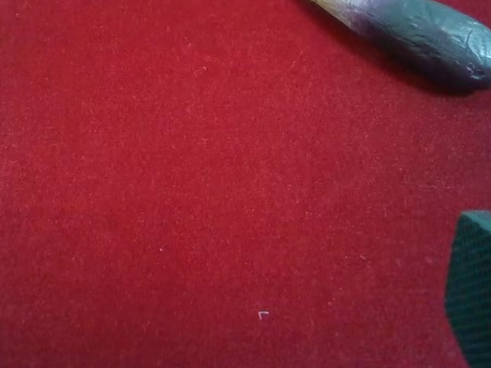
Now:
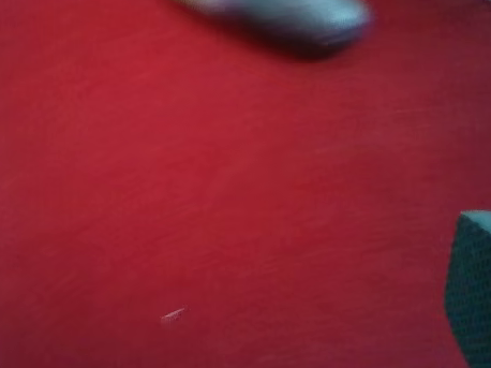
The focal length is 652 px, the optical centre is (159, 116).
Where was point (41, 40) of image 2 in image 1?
[167, 21]
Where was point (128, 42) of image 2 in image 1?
[254, 38]
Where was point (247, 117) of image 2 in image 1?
[367, 134]
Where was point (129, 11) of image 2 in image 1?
[259, 9]
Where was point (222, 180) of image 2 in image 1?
[333, 192]
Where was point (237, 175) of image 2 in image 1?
[349, 189]
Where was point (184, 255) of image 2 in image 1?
[283, 258]
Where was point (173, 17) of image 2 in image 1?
[303, 22]
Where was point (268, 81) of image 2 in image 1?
[395, 102]
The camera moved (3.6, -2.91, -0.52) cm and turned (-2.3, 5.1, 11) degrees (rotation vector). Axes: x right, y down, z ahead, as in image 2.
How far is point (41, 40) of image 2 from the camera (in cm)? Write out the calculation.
Same point in image 1: (167, 21)
Lens distortion: small
With the camera's turn undone = (167, 21) rotated by (2.3, -5.1, -11) degrees = (88, 0)
Shift in x = 88 − 41 = 47 px
Pixels from centre = 88 − 159 = -71 px
Depth = (focal length × move right − pixels from centre × move ahead) / shift = (652 × 3.6 − (-71) × (-0.52)) / 47 = (2347.2 − 36.92) / 47 = 2310.28 / 47 = 49.2 cm
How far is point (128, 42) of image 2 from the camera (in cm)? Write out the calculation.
Same point in image 1: (254, 38)
Lens distortion: small
With the camera's turn undone = (254, 38) rotated by (2.3, -5.1, -11) degrees = (177, 1)
Shift in x = 177 − 128 = 49 px
Pixels from centre = 177 − 159 = 18 px
Depth = (focal length × move right − pixels from centre × move ahead) / shift = (652 × 3.6 − 18 × (-0.52)) / 49 = (2347.2 − (-9.36)) / 49 = 2356.56 / 49 = 48.1 cm
